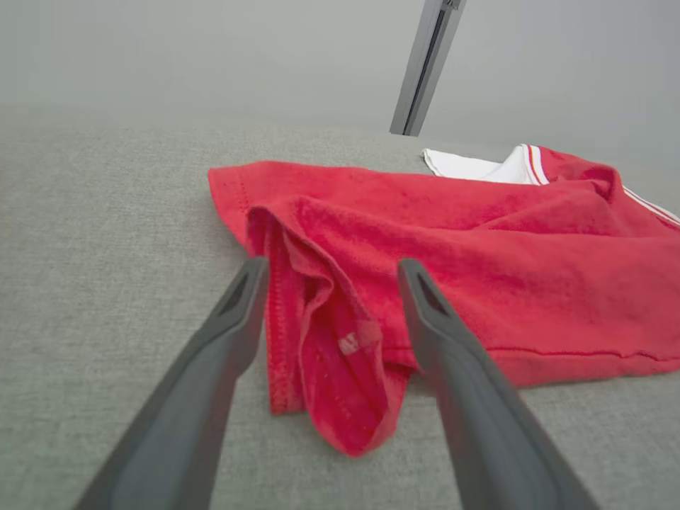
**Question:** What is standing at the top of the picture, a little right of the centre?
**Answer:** It is a grey metal post with a dark groove along it.

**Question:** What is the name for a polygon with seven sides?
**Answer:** A polygon with seven sides is called a heptagon.

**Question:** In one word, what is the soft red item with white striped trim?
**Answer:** Clothing

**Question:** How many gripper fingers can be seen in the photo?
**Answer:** There are two gripper fingers.

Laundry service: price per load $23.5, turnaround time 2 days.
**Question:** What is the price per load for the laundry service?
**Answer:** $23.5 per load

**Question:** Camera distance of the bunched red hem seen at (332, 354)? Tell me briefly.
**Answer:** Maybe 13.6cm.

